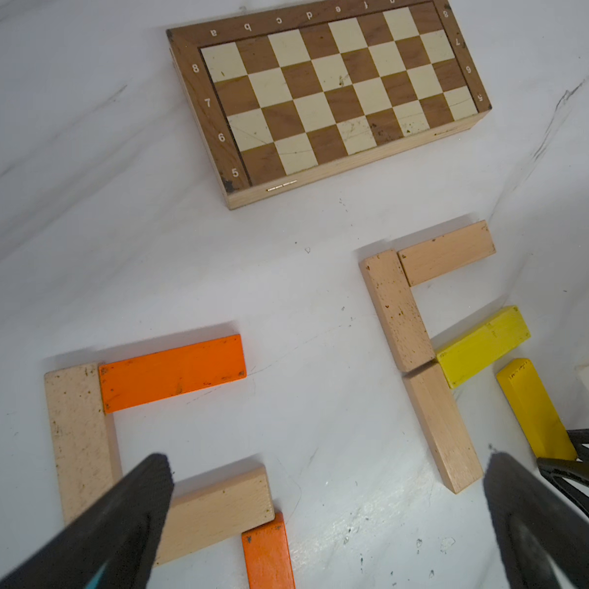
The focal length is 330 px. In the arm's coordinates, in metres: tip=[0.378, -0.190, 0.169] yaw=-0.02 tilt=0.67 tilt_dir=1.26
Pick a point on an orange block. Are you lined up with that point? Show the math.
Orange block: pixel (178, 371)
Where the gripper would land if lowered straight down: (283, 396)
Gap right in the image ≈ -0.071 m
Gap up in the image ≈ 0.020 m
Image right, in the arm's axes = (cos(yaw), sin(yaw)) = (cos(-0.02), sin(-0.02)) = (1.000, -0.020)
Image up, in the arm's axes = (-sin(yaw), cos(yaw)) = (0.020, 1.000)
Move = gap right × image right + gap up × image up = -0.071 × (1.000, -0.020) + 0.020 × (0.020, 1.000) = (-0.071, 0.021) m
Target = tip + move = (0.378, -0.190) + (-0.071, 0.021) = (0.307, -0.169) m
Distance to move = √((-0.071)² + 0.021²) = 0.074 m
Lined up (within 0.02 m)? 0.074 ≥ 0.02, so no
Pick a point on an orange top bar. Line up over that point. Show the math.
Orange top bar: pixel (267, 538)
Where the gripper would land if lowered straight down: (283, 396)
Gap right in the image ≈ -0.010 m
Gap up in the image ≈ -0.083 m
Image right, in the arm's axes = (cos(yaw), sin(yaw)) = (cos(-0.02), sin(-0.02)) = (1.000, -0.020)
Image up, in the arm's axes = (-sin(yaw), cos(yaw)) = (0.020, 1.000)
Move = gap right × image right + gap up × image up = -0.010 × (1.000, -0.020) + (-0.083) × (0.020, 1.000) = (-0.012, -0.083) m
Target = tip + move = (0.378, -0.190) + (-0.012, -0.083) = (0.366, -0.273) m
Distance to move = √((-0.012)² + (-0.083)²) = 0.084 m
Lined up before moving (within 0.02 m)? 0.084 ≥ 0.02, so no
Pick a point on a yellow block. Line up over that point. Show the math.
Yellow block: pixel (519, 379)
Where the gripper would land if lowered straight down: (283, 396)
Gap right in the image ≈ 0.195 m
Gap up in the image ≈ 0.009 m
Image right, in the arm's axes = (cos(yaw), sin(yaw)) = (cos(-0.02), sin(-0.02)) = (1.000, -0.020)
Image up, in the arm's axes = (-sin(yaw), cos(yaw)) = (0.020, 1.000)
Move = gap right × image right + gap up × image up = 0.195 × (1.000, -0.020) + 0.009 × (0.020, 1.000) = (0.195, 0.005) m
Target = tip + move = (0.378, -0.190) + (0.195, 0.005) = (0.573, -0.185) m
Distance to move = √(0.195² + 0.005²) = 0.195 m
Lined up before moving (within 0.02 m)? 0.195 ≥ 0.02, so no
